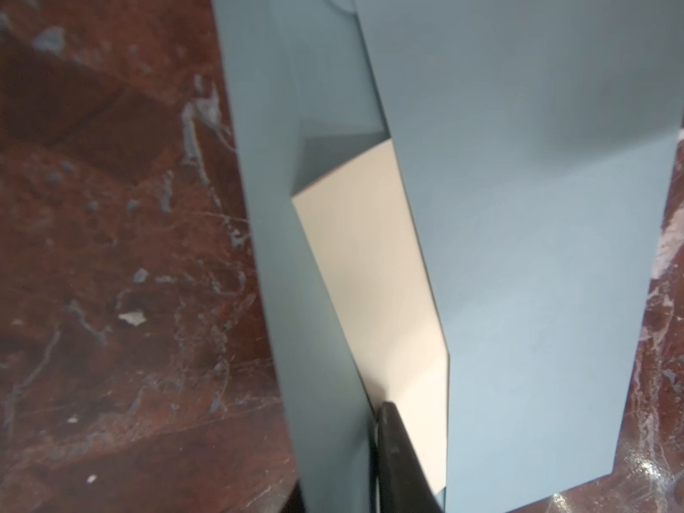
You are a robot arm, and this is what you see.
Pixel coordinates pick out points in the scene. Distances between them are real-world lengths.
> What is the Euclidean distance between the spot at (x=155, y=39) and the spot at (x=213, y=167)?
0.026 m.
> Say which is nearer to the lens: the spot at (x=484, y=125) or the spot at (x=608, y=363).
The spot at (x=484, y=125).
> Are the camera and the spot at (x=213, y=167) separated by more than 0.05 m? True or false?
True.
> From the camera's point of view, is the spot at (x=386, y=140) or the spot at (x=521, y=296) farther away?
The spot at (x=521, y=296).
